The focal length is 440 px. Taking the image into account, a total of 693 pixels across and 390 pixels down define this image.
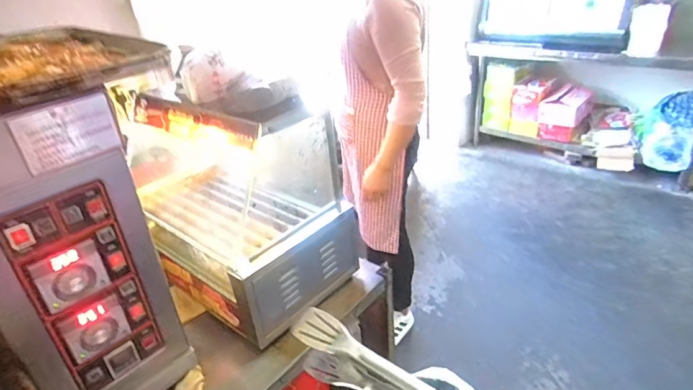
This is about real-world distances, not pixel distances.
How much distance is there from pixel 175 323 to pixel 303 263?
293 mm

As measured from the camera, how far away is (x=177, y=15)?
1.539 m

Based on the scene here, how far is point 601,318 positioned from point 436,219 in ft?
3.531

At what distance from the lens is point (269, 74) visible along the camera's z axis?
5.462ft

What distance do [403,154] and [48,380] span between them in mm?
1036

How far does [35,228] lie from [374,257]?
1311mm

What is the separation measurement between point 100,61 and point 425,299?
1.751 metres

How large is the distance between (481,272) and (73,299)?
189.3 cm

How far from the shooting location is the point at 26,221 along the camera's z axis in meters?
0.626

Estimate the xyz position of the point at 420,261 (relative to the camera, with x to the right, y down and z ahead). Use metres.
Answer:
(0.380, 0.345, 2.291)

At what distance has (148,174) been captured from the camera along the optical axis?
125.1 cm

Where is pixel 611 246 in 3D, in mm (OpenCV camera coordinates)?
(1445, 279, 2420)

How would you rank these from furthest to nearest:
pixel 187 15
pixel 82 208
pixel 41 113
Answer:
pixel 187 15 → pixel 82 208 → pixel 41 113

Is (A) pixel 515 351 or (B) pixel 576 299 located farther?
(B) pixel 576 299

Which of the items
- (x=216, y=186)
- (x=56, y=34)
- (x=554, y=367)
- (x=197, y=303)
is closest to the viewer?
(x=56, y=34)

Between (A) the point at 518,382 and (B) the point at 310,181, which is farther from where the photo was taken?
(A) the point at 518,382

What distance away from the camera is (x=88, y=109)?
630 millimetres

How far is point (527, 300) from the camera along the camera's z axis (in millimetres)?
2009

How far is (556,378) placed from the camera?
172.7 cm

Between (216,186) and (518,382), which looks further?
(518,382)

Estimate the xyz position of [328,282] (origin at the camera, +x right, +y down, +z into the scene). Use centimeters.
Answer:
(-4.3, 21.6, 108.9)

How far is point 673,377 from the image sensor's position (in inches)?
66.90

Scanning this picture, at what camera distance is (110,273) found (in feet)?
2.412
